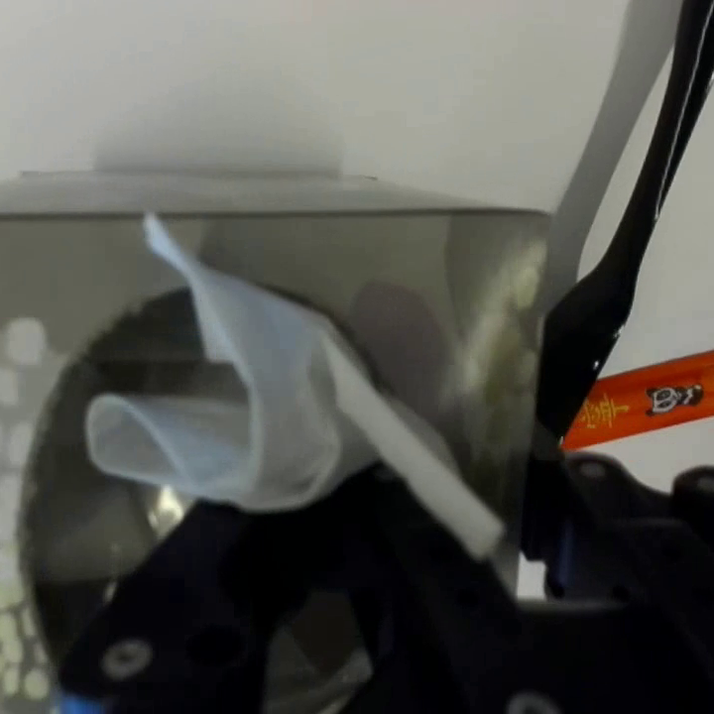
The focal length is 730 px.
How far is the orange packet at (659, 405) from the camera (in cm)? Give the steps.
Physical size ≈ 2.7 cm
Edge pixels: (650, 366), (665, 427)
Size in pixels = √((665 − 650)² + (427 − 366)²) = 63 px
Distance from the camera = focal length × physical size ÷ size in pixels = 730 × 2.7 ÷ 63 = 31.3 cm
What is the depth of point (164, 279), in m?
0.119
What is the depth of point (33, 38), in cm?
23.8
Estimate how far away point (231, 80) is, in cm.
24.7
